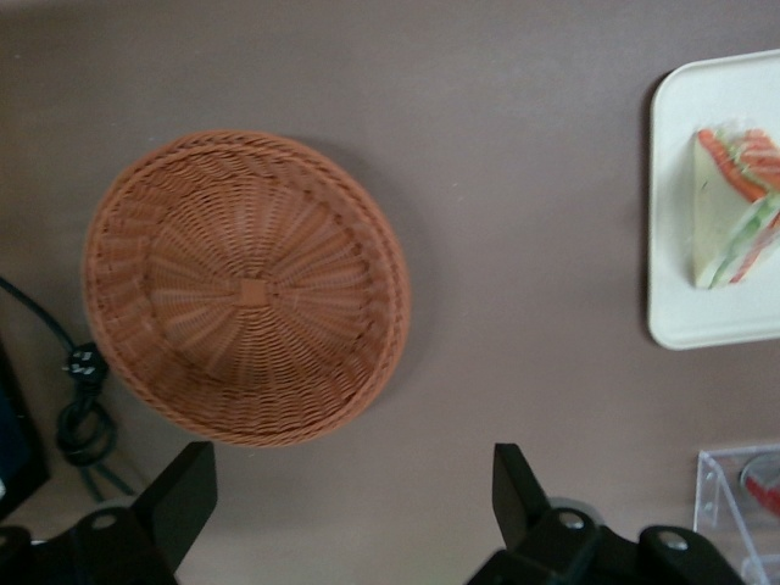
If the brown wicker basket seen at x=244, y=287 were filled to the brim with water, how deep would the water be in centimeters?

4 cm

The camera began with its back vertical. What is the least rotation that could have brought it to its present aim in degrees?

74°

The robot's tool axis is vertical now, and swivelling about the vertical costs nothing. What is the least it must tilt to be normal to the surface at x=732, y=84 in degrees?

1°

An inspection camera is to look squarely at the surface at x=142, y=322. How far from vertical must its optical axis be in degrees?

55°

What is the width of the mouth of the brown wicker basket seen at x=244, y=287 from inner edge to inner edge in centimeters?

28 cm

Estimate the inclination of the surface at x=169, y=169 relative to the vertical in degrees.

32°

